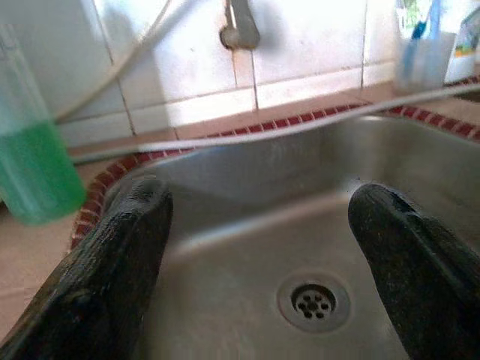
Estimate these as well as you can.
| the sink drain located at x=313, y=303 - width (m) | 0.078 |
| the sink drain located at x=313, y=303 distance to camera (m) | 0.341 |
